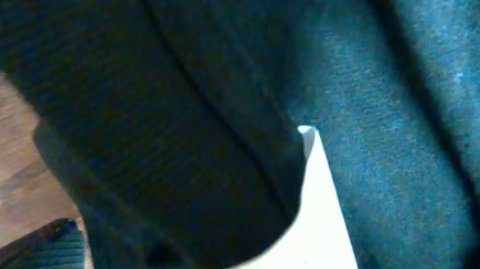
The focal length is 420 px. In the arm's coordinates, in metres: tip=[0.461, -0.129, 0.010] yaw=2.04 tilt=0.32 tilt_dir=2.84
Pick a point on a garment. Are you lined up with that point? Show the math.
Garment: at (428, 9)
Going straight down, the gripper lands at: (267, 213)
Gap right in the image ≈ 0.041 m
Gap up in the image ≈ 0.052 m
Image right, in the arm's axes = (cos(yaw), sin(yaw)) = (cos(2.04), sin(2.04)) = (-0.452, 0.892)
Image up, in the arm's axes = (-sin(yaw), cos(yaw)) = (-0.892, -0.452)
Move = gap right × image right + gap up × image up = 0.041 × (-0.452, 0.892) + 0.052 × (-0.892, -0.452) = (-0.065, 0.013) m
Target = tip + move = (0.461, -0.129) + (-0.065, 0.013) = (0.396, -0.116) m
Distance to move = √((-0.065)² + 0.013²) = 0.066 m
Lined up (within 0.02 m)? 0.066 ≥ 0.02, so no
